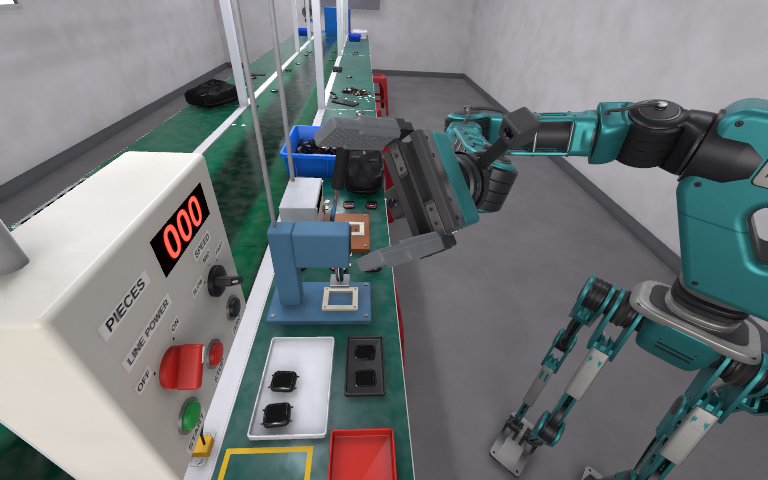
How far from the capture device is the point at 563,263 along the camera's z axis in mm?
2139

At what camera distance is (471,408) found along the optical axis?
53.52 inches

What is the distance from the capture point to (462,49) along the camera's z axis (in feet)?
20.603

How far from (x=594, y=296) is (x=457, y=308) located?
103.7 cm

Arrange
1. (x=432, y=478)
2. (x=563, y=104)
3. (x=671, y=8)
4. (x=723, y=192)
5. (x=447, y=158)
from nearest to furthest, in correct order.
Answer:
1. (x=447, y=158)
2. (x=723, y=192)
3. (x=432, y=478)
4. (x=671, y=8)
5. (x=563, y=104)

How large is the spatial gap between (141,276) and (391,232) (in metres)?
2.102

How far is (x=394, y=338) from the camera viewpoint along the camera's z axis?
0.710 meters

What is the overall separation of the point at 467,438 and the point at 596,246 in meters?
1.698

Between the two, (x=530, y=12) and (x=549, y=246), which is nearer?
(x=549, y=246)

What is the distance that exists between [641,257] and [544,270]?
74.1cm

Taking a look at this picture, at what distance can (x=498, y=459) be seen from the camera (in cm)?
119.3

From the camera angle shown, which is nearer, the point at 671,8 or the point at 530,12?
the point at 671,8

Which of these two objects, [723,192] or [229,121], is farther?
[229,121]

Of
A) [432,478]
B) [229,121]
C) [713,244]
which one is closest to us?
[713,244]

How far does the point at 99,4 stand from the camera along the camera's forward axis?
10.549 feet

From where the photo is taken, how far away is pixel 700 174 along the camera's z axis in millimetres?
518

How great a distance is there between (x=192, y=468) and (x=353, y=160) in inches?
37.69

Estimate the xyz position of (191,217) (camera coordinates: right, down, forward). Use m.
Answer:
(-0.165, -0.019, 0.288)

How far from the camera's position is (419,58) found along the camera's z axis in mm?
6335

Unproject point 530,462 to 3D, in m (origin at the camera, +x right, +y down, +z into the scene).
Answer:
(0.529, 0.803, 1.213)

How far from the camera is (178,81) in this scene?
15.144 feet

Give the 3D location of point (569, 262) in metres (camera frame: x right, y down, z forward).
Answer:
(1.187, 0.144, 2.150)

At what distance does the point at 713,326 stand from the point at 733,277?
14.5 centimetres
